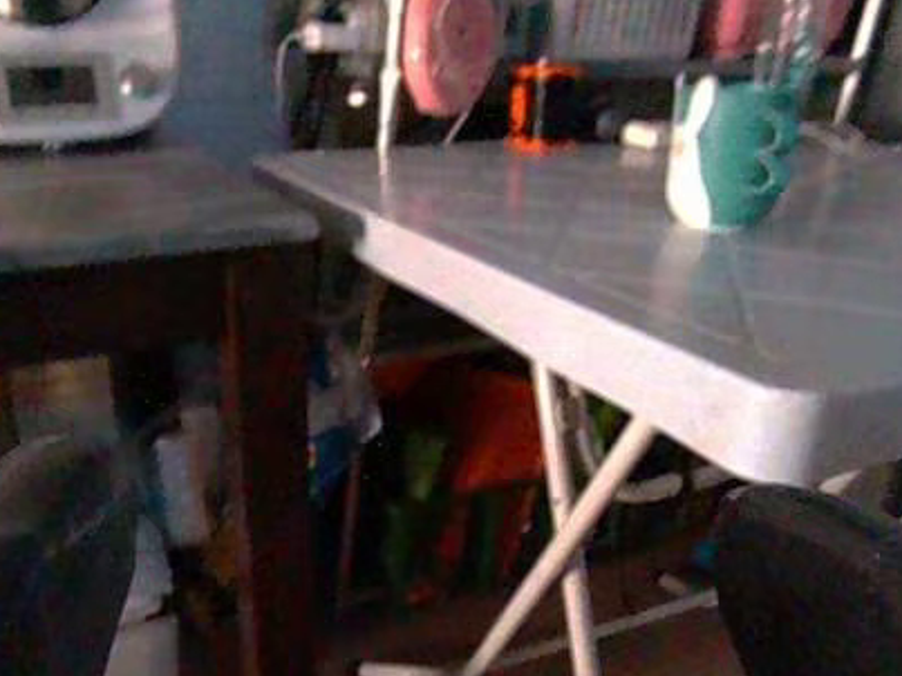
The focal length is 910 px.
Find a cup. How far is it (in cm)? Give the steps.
Location: (735, 128)
Endpoints: (724, 229), (740, 80)
Size in pixels = √((740 − 724)² + (229 − 80)²) = 150 px
Real size ≈ 9.8 cm
Distance = focal length × real size ÷ size in pixels = 910 × 9.8 ÷ 150 = 59.5 cm
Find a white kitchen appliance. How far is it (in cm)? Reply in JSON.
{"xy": [34, 16], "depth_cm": 94.2}
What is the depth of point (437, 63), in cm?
94.5
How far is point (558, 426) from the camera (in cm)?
88.8
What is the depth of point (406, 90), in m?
1.02
